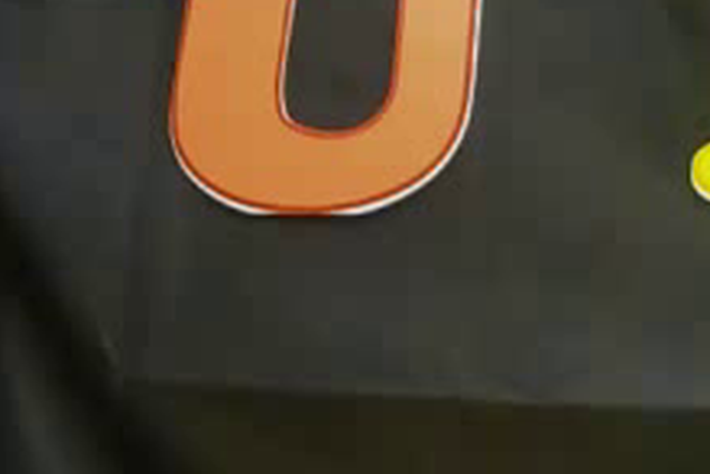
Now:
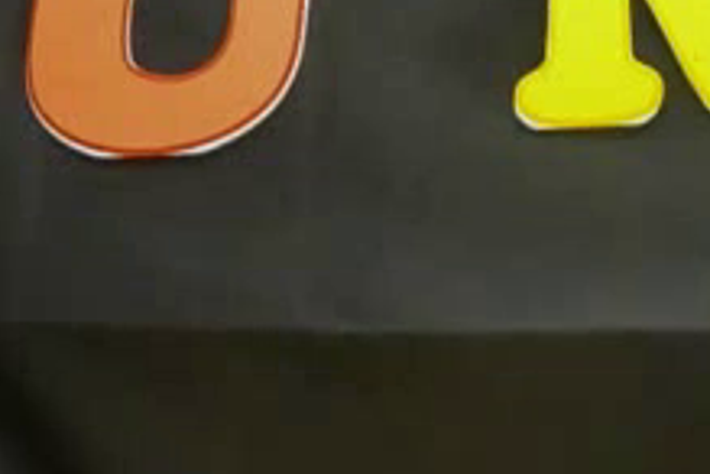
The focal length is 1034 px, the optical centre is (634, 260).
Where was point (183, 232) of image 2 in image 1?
[339, 293]
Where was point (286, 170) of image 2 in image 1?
[451, 234]
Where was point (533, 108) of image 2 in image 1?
out of view
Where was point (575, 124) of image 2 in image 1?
out of view
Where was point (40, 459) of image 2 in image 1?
out of view
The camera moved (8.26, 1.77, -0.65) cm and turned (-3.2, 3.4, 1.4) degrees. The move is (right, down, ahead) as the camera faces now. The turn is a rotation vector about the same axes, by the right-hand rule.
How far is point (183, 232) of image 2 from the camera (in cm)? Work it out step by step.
Match in image 1: (339, 293)
Lens distortion: too large to triangulate
Estimated depth ≈ 73.8 cm
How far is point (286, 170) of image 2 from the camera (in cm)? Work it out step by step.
Match in image 1: (451, 234)
Lens distortion: too large to triangulate
Estimated depth ≈ 74.1 cm
